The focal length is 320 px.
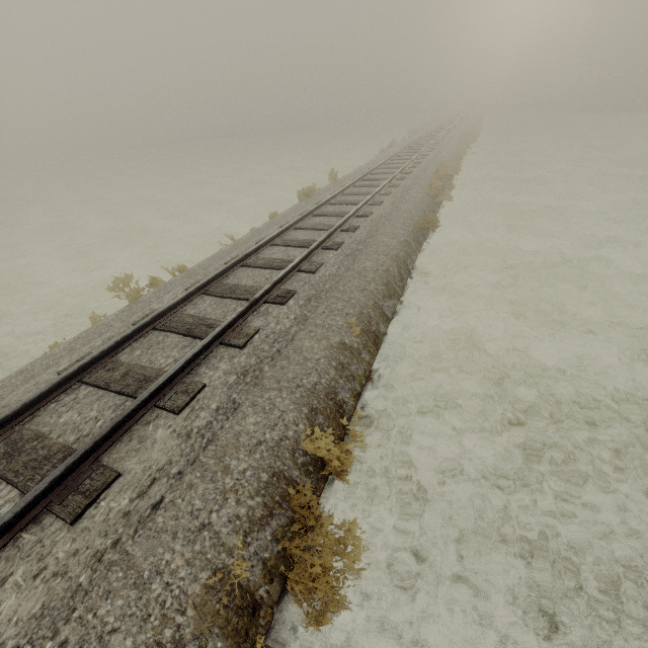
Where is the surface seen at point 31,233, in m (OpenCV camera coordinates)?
(-15.34, -4.76, 17.02)

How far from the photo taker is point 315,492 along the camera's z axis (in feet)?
12.6

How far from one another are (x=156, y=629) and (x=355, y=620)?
1.81m

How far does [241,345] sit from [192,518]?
8.33 feet

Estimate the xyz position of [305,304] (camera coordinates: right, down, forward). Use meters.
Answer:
(-0.37, -0.38, 6.32)

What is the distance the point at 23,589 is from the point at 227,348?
3270 mm

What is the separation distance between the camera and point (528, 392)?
5484mm

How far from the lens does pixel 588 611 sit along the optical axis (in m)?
3.10

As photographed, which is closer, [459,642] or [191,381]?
[459,642]

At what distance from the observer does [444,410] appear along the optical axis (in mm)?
5289

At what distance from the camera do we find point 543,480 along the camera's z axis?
13.8 ft

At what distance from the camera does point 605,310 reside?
289 inches

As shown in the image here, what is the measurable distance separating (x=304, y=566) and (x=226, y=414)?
6.39ft

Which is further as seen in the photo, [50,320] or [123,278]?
[50,320]

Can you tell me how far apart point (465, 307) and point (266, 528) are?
664 centimetres

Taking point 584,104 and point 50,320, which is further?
point 584,104

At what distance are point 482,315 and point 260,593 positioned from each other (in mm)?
6835

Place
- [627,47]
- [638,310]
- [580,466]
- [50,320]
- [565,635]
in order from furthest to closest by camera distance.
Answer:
1. [627,47]
2. [50,320]
3. [638,310]
4. [580,466]
5. [565,635]

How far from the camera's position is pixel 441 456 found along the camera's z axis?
4.60 meters

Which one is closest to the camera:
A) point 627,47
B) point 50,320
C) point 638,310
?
point 638,310

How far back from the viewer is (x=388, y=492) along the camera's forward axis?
4215 mm

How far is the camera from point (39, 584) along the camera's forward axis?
9.00 ft

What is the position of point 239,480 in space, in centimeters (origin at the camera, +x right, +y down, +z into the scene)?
(-92, 169, 351)
